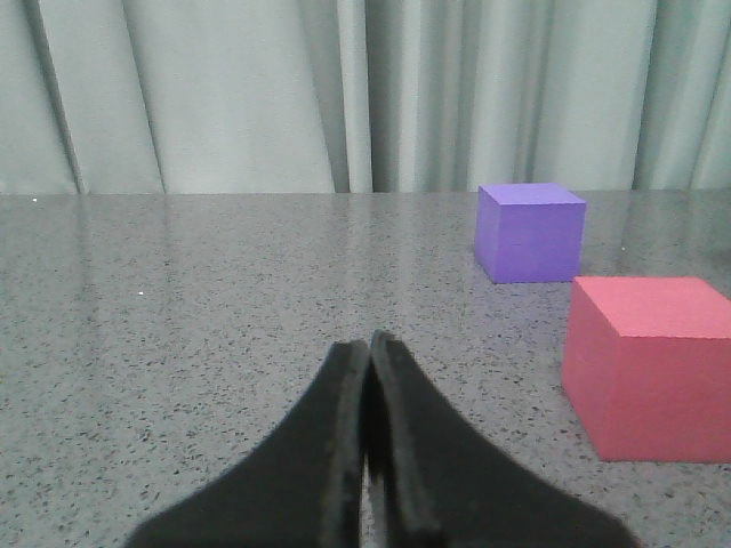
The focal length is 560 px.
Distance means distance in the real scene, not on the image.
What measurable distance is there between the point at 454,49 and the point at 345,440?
0.637 meters

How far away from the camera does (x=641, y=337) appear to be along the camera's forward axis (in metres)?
0.214

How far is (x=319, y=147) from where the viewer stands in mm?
640

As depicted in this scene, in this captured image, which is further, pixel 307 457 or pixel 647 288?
pixel 647 288

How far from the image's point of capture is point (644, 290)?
0.253m

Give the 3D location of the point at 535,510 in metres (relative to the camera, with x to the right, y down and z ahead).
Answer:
(0.018, 0.029, 0.062)

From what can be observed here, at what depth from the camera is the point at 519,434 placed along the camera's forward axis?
249 millimetres

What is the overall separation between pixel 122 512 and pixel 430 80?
54.5cm

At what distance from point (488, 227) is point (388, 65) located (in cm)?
30.3

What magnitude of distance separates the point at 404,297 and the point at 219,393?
15.0cm

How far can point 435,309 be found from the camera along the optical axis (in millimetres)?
366

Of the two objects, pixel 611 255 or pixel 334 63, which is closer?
pixel 611 255

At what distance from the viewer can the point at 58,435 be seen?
0.822 ft

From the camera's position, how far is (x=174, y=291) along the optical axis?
1.298ft

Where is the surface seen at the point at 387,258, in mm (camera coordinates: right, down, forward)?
(17, 8, 456)

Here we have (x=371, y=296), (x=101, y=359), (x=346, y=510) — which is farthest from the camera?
(x=371, y=296)

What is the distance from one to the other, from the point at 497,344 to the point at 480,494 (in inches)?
10.58

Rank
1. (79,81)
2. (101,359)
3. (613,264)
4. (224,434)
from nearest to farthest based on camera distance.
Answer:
1. (224,434)
2. (101,359)
3. (613,264)
4. (79,81)

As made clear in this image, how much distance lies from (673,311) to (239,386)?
7.99 inches

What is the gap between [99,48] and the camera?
0.584 m

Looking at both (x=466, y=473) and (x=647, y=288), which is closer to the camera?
(x=466, y=473)

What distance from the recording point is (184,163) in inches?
25.30

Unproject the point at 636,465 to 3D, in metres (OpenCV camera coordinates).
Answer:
(0.110, 0.089, 0.231)
